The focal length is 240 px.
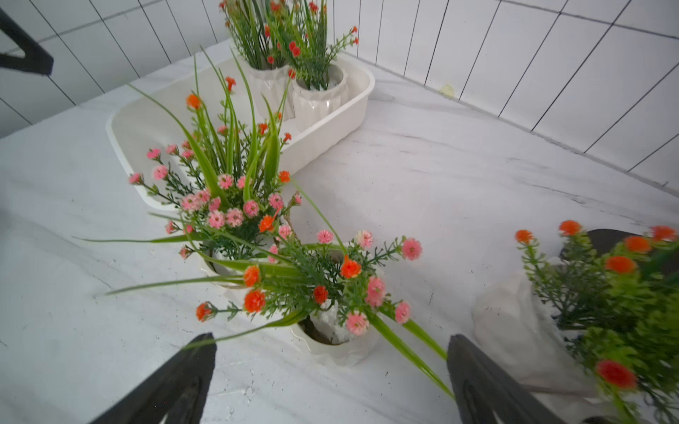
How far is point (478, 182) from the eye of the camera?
34.0 cm

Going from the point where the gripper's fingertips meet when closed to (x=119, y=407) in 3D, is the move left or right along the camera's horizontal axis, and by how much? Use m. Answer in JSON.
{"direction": "left", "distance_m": 0.054}

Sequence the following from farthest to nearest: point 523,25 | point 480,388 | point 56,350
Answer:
1. point 523,25
2. point 56,350
3. point 480,388

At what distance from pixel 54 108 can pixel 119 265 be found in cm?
46.6

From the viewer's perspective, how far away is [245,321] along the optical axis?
0.832 ft

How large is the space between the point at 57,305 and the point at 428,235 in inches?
17.38

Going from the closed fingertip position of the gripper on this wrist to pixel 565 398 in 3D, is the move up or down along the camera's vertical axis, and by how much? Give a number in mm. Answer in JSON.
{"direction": "down", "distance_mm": 65}

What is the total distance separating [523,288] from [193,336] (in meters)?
0.307

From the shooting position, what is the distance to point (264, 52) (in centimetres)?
37.8

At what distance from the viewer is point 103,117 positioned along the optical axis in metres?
0.464

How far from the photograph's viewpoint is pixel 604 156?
363mm

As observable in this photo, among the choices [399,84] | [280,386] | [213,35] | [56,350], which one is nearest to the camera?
[280,386]

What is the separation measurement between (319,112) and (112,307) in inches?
13.38

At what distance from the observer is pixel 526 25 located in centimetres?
34.4

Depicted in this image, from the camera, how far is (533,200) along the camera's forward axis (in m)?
0.320

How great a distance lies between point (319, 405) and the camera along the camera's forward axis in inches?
8.37

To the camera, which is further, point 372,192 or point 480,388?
point 372,192

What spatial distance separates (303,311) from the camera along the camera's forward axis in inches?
5.50

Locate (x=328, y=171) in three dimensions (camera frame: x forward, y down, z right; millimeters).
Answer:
(362, -57, -3)

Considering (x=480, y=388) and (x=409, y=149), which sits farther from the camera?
(x=409, y=149)

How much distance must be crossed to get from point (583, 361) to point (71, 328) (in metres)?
0.453

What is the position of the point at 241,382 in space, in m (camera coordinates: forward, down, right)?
(0.225, 0.151, -0.084)

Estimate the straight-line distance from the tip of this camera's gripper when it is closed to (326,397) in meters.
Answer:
0.161

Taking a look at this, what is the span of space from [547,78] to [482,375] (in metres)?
0.466

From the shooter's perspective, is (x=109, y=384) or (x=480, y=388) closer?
(x=480, y=388)

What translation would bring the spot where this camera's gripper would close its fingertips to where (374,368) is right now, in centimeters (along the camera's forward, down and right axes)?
(13.1, 8.9, 4.2)

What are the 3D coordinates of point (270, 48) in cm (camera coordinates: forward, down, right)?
(37.8, -24.3, -9.4)
